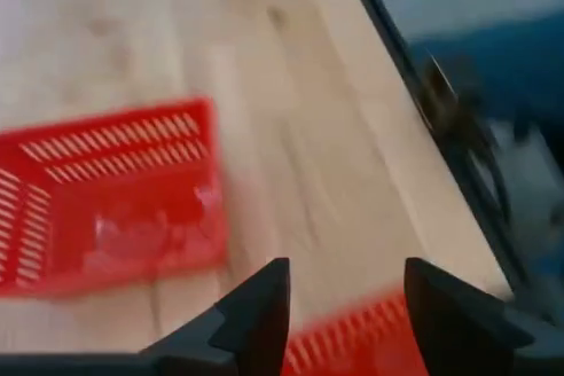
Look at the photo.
Say whether the red basket located at (x=94, y=208) is left of the gripper. Reply YES or NO.
YES
How much reach is still needed along the approach axis to get level with the red basket located at (x=94, y=208) (meters)? Tell me briefly.
Roughly 0.165 m.
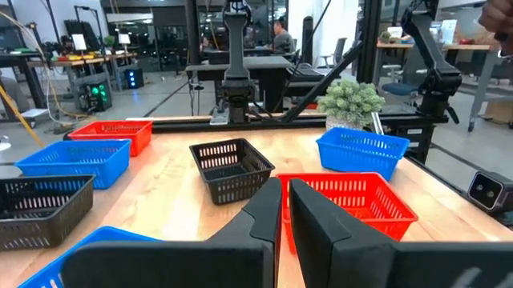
Say whether the black basket located at (x=234, y=167) is left of the gripper. Reply YES or NO.
YES
How much reach is still needed along the approach axis to get level with the black basket located at (x=234, y=167) (meters)? Tell me briefly.
Roughly 0.384 m.
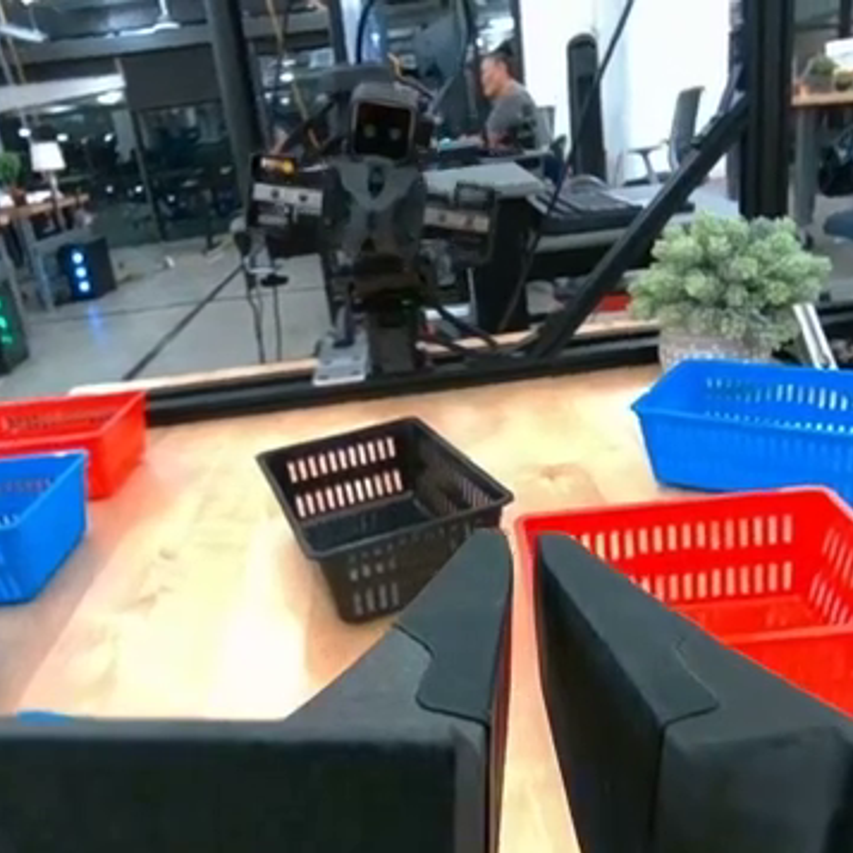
Say whether the red basket located at (x=763, y=562) is left of the gripper. Reply YES or NO.
NO
How much reach is still needed along the approach axis to get level with the red basket located at (x=763, y=562) (meters)? Tell me briefly.
Roughly 0.241 m.
